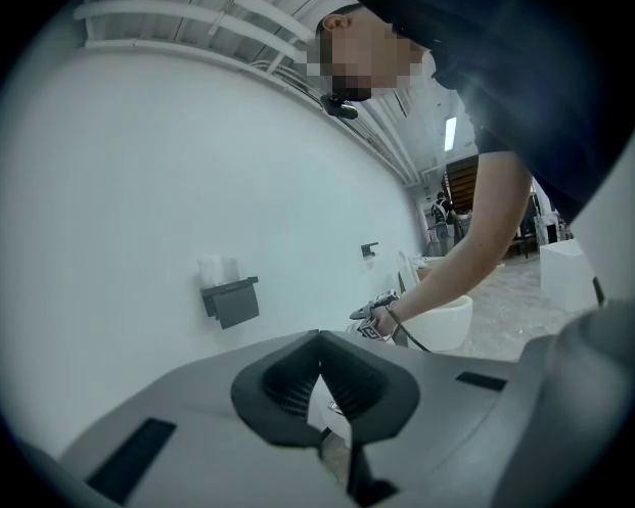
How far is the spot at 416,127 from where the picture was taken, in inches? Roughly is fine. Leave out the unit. 77
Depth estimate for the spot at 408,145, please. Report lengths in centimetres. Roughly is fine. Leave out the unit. 248
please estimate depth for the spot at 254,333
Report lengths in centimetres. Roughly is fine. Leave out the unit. 54
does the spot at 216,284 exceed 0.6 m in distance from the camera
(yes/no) No.
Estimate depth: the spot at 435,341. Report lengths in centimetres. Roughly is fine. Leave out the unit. 109
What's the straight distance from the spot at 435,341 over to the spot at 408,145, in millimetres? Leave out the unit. 3422
